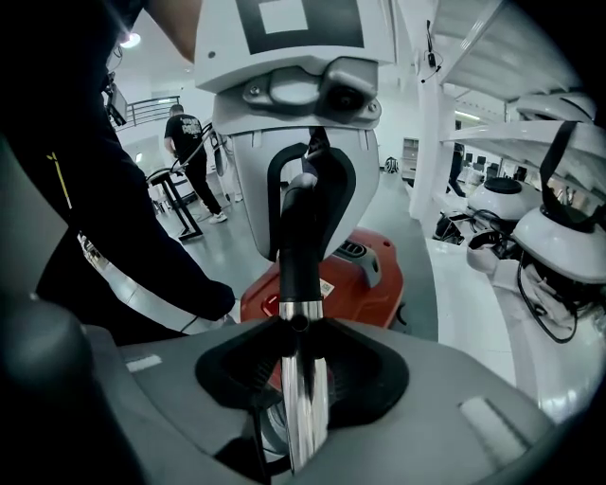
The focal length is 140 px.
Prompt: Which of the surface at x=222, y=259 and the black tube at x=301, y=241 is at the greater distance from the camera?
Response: The surface at x=222, y=259.

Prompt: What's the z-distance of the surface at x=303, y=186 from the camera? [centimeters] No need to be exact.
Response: ~13 cm.

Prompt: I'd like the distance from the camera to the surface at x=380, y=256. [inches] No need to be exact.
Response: ~8 in.

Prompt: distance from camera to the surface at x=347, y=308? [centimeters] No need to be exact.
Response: ~15 cm.

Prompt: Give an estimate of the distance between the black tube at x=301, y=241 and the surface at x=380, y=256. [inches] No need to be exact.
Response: ~6 in.

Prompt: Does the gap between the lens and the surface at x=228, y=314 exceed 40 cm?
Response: Yes.

